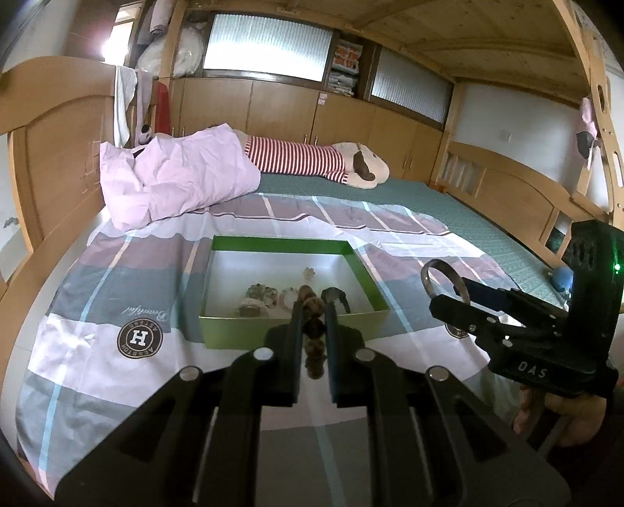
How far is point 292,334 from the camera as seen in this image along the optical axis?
0.088 m

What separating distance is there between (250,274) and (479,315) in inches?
16.04

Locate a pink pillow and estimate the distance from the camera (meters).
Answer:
(175, 175), 0.584 meters

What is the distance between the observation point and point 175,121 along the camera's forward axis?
3.318 ft

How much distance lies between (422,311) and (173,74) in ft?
4.780

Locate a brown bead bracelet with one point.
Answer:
[314,343]

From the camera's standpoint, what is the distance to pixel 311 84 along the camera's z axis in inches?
46.96

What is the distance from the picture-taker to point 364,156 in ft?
3.878

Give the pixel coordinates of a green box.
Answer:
[243, 333]

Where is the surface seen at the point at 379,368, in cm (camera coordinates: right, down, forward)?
(2.1, 3.8, 6.6)

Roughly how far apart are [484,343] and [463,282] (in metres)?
0.087

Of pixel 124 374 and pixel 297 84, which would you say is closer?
pixel 124 374

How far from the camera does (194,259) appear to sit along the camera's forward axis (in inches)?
18.24

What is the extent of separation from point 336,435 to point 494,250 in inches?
40.87

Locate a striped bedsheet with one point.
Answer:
(116, 296)

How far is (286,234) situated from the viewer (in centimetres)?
63.7

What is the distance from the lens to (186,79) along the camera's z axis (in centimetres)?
90.6

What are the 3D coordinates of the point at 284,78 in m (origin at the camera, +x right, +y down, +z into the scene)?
(-0.162, -0.980, 1.131)

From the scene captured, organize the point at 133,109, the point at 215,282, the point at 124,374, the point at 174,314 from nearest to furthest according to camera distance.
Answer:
the point at 124,374 < the point at 174,314 < the point at 215,282 < the point at 133,109

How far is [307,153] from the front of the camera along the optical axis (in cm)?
114.1

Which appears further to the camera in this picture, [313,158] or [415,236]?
[313,158]

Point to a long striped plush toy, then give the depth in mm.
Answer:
(323, 160), 1158 mm
